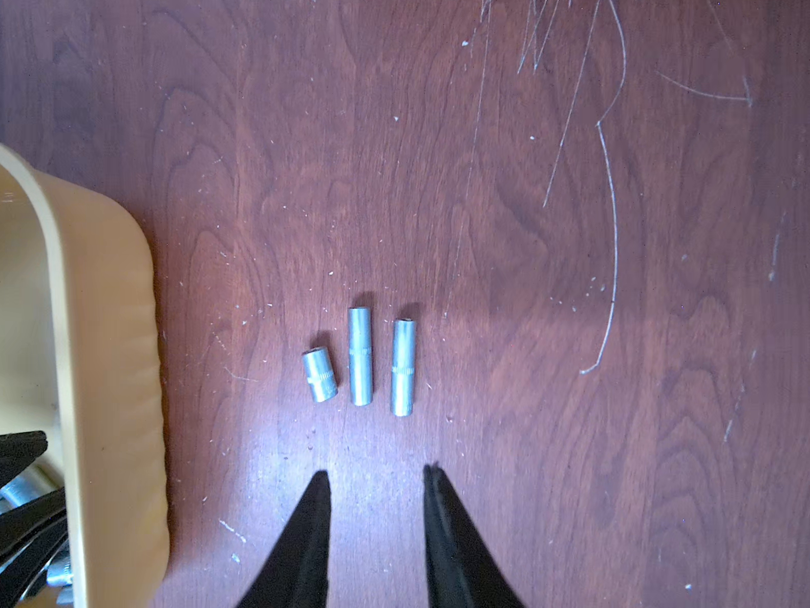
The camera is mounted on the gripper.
Is the pointing axis of your fingers within 2 cm of the short socket seen at <321, 380>?
No
How far past the fingertips, in the pointing direction, is the short socket seen at <321, 380>? Round it.
Around 7 cm
